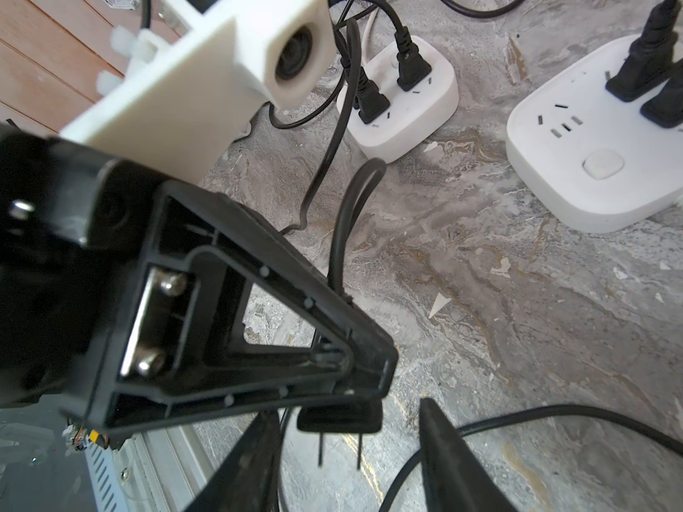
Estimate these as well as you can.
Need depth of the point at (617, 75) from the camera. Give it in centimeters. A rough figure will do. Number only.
16

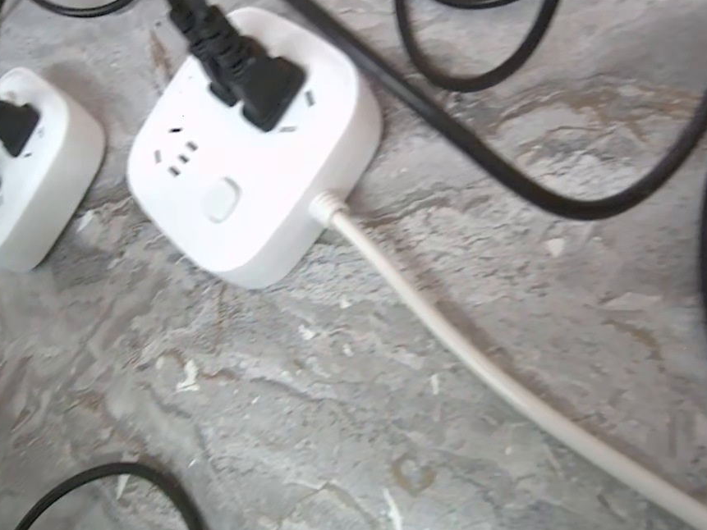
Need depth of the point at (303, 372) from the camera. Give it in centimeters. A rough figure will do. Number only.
22

